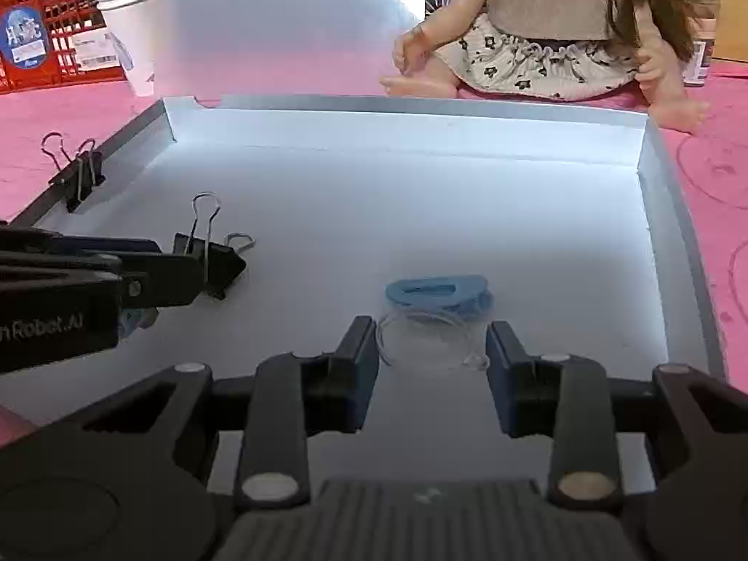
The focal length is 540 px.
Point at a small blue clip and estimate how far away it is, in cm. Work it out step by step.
Position in the image: (466, 297)
Endpoints: (386, 296), (492, 296)
Size in pixels = 492 - 386 = 106 px
Actual size: about 3.9 cm
Depth = focal length * actual size / size in pixels = 540 * 3.9 / 106 = 19.9 cm
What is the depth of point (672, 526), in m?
0.05
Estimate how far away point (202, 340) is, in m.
0.19
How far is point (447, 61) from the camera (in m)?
0.37
